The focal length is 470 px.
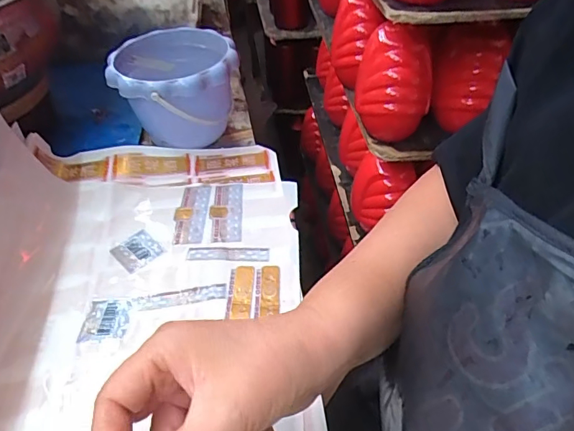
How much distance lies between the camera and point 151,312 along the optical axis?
0.435 meters

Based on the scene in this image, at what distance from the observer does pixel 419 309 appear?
0.259m

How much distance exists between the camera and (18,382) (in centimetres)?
38.7

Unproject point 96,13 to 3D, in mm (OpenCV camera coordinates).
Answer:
(-311, -329, 765)

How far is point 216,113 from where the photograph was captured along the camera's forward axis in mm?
598

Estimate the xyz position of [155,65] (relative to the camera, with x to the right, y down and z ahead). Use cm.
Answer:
(-17.9, -20.4, 64.0)

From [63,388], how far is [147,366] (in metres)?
0.198

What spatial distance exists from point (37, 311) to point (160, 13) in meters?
0.578

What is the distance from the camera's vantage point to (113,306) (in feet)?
1.448

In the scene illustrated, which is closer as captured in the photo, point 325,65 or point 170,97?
point 170,97

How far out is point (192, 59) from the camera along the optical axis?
660mm

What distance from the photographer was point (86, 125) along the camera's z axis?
2.255 feet

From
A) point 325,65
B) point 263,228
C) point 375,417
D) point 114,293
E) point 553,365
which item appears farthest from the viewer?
point 325,65

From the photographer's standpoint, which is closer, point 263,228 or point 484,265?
point 484,265

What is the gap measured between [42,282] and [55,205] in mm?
98

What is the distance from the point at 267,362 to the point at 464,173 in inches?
7.67

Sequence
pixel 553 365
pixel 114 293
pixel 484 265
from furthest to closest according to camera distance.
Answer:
pixel 114 293 → pixel 484 265 → pixel 553 365

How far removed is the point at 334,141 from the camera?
0.971 meters

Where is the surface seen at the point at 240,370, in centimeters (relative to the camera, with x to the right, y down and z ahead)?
(-2.2, 7.5, 22.7)

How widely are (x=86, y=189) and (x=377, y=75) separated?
1.212ft

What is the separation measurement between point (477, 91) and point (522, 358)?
0.430m

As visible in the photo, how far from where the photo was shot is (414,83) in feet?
1.800

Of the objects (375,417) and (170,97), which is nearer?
(375,417)
